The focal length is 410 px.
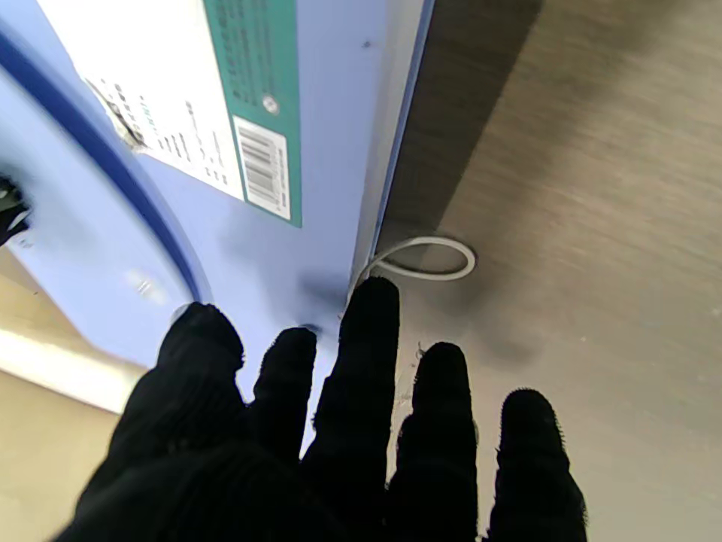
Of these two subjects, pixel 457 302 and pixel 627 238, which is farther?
pixel 457 302

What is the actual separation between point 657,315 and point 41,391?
65.9 cm

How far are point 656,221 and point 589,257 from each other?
2.0 centimetres

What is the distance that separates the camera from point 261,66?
8.5cm

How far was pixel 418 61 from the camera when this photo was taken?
0.100m

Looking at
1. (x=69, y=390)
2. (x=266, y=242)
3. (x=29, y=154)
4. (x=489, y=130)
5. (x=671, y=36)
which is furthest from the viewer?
(x=69, y=390)

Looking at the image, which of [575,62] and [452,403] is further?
[452,403]

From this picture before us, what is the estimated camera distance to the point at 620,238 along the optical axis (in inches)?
4.58

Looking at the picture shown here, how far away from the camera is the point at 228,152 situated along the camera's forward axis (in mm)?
108

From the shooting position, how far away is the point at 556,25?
0.284 ft

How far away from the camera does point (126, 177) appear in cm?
14.9

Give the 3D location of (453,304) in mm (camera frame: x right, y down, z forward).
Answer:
(37, 14, 168)

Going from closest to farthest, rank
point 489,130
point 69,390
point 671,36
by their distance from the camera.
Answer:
point 671,36, point 489,130, point 69,390

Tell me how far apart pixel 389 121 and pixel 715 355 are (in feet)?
0.415

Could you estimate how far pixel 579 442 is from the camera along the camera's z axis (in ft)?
0.678

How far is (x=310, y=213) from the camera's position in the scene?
4.31 inches

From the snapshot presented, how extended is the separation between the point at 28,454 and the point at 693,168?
25.12 inches

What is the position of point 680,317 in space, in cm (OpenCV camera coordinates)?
(9.5, 1.4, 12.8)

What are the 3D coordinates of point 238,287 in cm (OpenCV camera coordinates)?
(-5.0, 0.7, 16.4)

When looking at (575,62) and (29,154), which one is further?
(29,154)

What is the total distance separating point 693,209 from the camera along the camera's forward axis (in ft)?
0.339

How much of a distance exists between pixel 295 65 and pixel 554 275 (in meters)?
0.102

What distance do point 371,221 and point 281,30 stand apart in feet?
0.174
